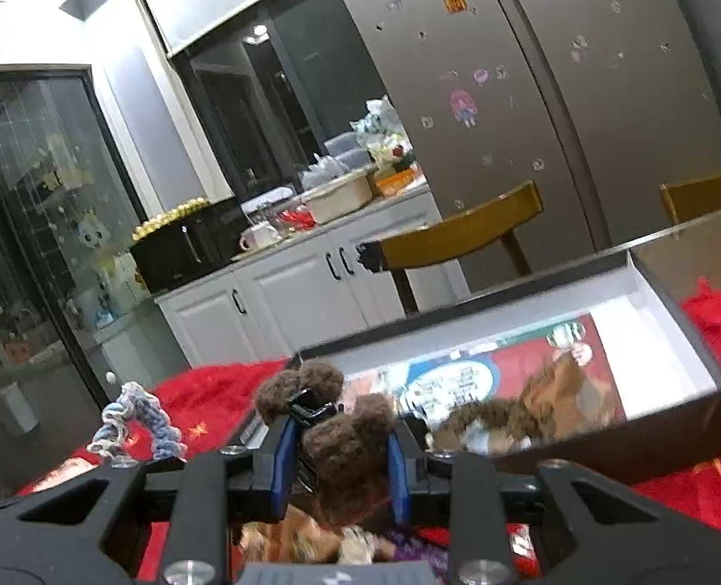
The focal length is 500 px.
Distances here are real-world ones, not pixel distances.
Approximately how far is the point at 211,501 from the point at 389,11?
1.41m

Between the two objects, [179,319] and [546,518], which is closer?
[546,518]

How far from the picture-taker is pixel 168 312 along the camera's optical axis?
214.9cm

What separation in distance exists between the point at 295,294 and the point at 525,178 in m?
1.03

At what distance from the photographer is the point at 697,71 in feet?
3.52

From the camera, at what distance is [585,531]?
6.2cm

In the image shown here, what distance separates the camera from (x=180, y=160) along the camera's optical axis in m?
2.32

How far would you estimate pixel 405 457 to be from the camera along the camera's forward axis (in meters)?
0.10

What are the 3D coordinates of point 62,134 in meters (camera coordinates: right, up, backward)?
(-1.415, 0.770, -2.018)

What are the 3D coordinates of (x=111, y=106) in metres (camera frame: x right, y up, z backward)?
(-1.288, 0.985, -2.271)

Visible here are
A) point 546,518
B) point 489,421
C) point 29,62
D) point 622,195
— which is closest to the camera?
point 546,518

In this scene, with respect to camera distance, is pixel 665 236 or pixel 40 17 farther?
pixel 40 17

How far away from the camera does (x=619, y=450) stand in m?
0.19

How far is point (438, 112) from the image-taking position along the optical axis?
1.30 metres

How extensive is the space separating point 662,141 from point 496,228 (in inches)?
23.85

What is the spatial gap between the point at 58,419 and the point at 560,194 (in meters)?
1.90

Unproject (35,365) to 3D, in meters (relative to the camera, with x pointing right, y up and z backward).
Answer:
(-1.232, -0.272, -1.608)

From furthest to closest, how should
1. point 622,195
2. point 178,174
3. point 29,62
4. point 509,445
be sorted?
1. point 178,174
2. point 29,62
3. point 622,195
4. point 509,445

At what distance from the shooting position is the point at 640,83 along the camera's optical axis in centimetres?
112.9

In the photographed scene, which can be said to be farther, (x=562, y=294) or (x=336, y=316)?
(x=336, y=316)

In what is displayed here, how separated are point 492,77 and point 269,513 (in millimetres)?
1350

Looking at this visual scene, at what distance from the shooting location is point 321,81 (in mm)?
2113

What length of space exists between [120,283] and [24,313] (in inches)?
23.33
